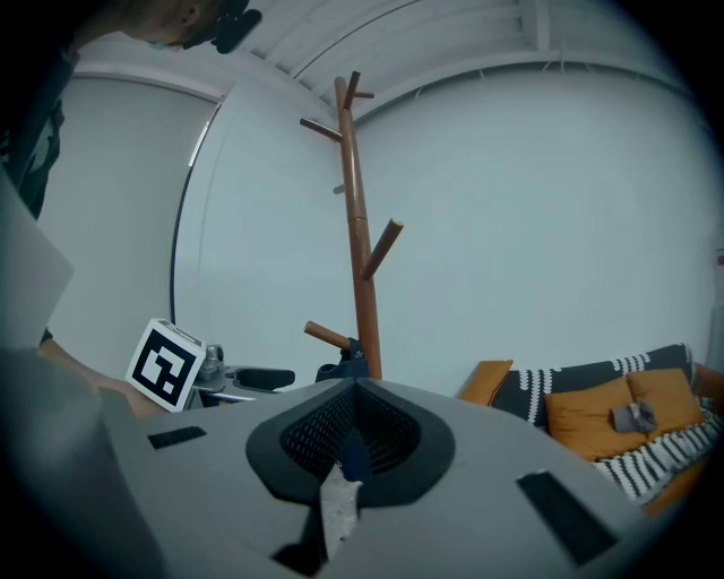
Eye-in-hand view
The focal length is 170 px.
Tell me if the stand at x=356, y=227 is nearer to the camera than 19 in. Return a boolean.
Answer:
True
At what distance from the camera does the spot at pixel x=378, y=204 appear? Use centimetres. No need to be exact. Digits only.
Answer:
113
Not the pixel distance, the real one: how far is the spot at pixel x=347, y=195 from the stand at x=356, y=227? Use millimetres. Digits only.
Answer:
62
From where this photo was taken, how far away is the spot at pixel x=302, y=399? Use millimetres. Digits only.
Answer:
73
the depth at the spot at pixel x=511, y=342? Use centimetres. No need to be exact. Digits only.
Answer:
68
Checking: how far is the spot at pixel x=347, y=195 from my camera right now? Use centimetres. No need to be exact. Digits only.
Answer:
25
